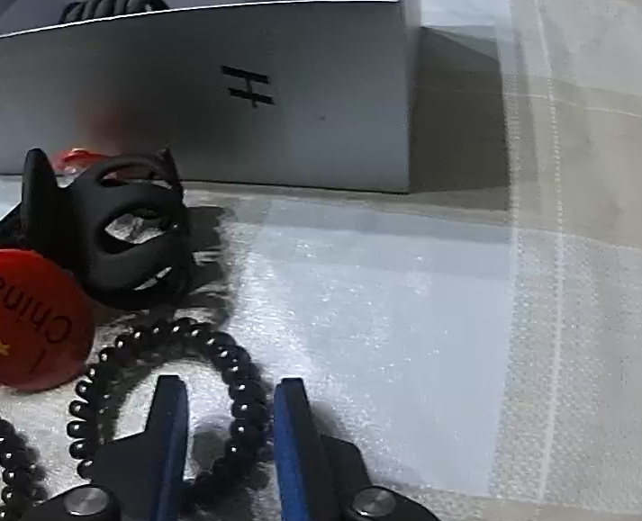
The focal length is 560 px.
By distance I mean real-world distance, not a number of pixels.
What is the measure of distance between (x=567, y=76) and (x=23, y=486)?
226 millimetres

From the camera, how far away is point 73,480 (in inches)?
4.84

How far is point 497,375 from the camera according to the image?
0.130 m

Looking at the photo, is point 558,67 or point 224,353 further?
point 558,67

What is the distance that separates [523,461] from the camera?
117 millimetres

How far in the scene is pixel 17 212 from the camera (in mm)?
155

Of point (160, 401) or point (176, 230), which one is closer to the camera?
point (160, 401)

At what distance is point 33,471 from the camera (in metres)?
0.125

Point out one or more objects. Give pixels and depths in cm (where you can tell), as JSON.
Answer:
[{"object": "grey open box", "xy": [216, 101], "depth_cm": 14.8}, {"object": "black coiled hair tie", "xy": [116, 1]}]

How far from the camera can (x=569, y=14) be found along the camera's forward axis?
0.708 ft

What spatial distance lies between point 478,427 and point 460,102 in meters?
0.115

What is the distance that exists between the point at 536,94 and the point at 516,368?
0.107 m

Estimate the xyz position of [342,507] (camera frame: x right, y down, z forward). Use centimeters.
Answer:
(0.4, 3.8, 8.0)

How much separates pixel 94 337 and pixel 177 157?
0.064 metres

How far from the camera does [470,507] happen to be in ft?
0.369

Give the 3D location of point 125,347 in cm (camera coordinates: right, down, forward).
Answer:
(-5.2, 2.4, 14.0)

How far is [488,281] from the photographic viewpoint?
5.74 inches

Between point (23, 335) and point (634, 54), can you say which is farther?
point (634, 54)
